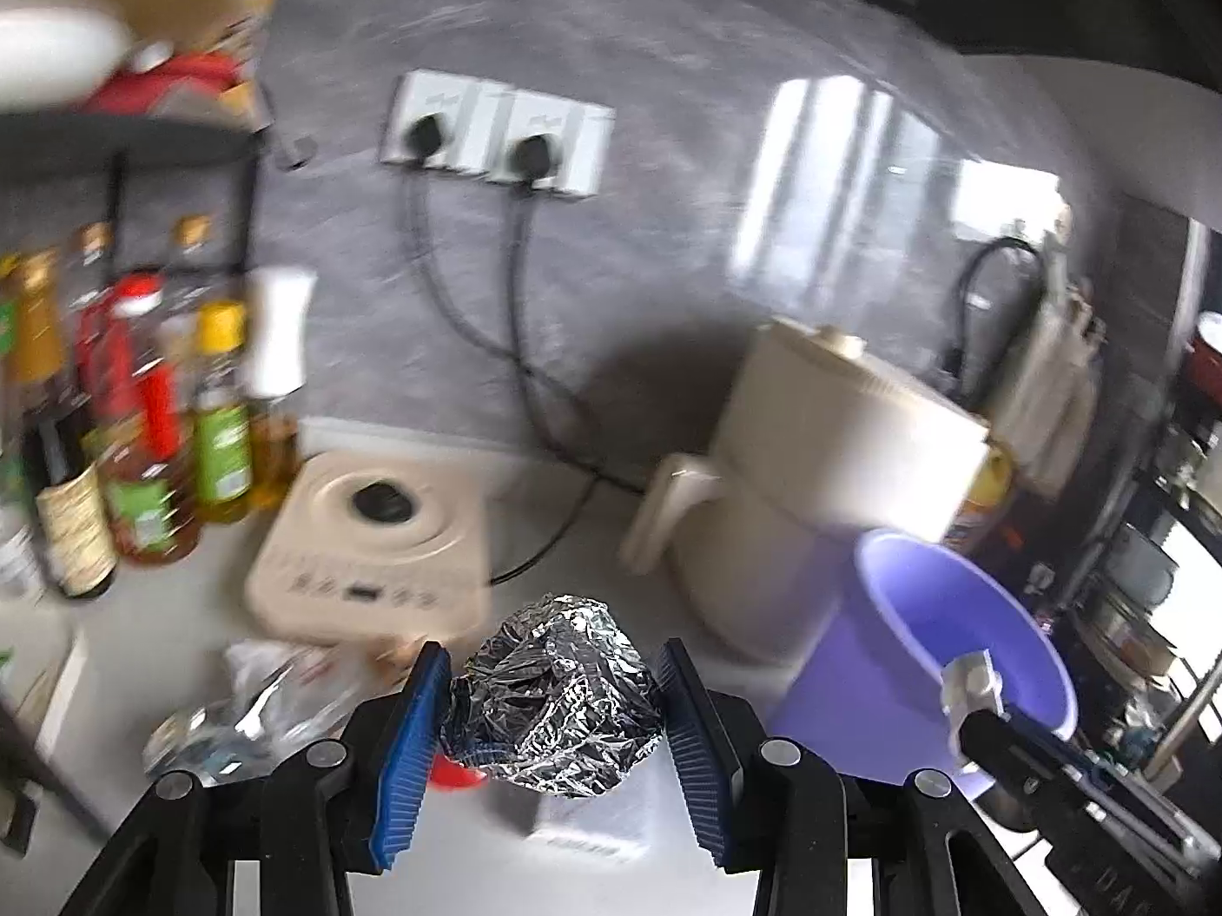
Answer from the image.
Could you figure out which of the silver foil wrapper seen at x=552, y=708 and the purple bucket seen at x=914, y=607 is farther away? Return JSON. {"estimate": "purple bucket"}
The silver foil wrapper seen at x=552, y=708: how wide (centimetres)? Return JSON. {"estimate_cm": 4.4}
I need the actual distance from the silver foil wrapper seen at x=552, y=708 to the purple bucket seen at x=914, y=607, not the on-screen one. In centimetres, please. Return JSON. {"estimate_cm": 36.6}
